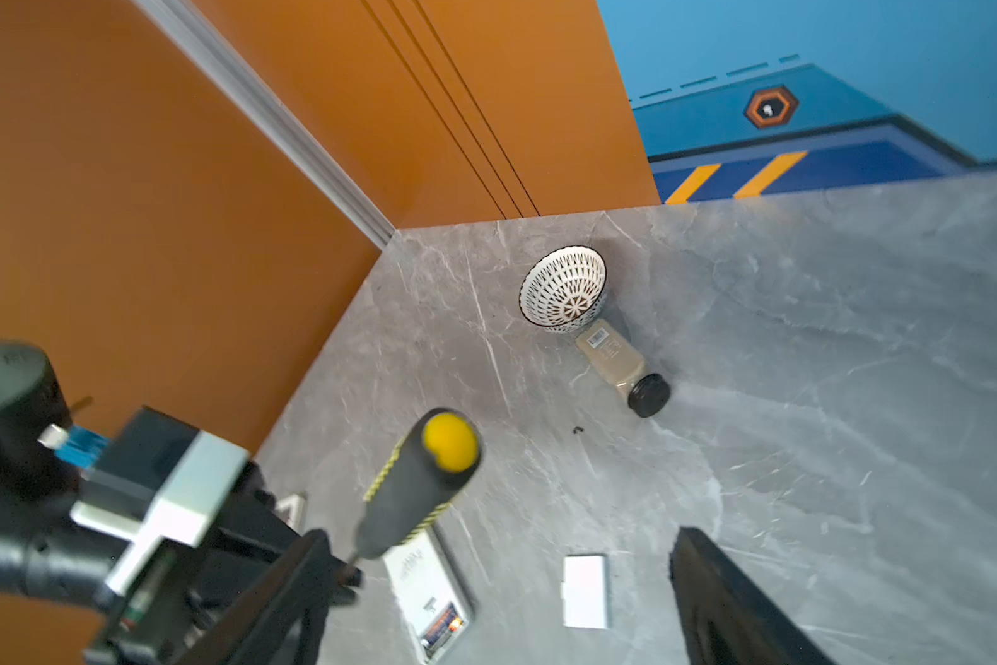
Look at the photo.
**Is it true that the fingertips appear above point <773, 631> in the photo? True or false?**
True

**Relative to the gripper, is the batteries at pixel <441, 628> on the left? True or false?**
True

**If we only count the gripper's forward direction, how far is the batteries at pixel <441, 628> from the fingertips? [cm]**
17.5 centimeters

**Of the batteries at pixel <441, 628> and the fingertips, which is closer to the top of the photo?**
The fingertips

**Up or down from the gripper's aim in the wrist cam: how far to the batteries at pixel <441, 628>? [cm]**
35.5 centimeters down

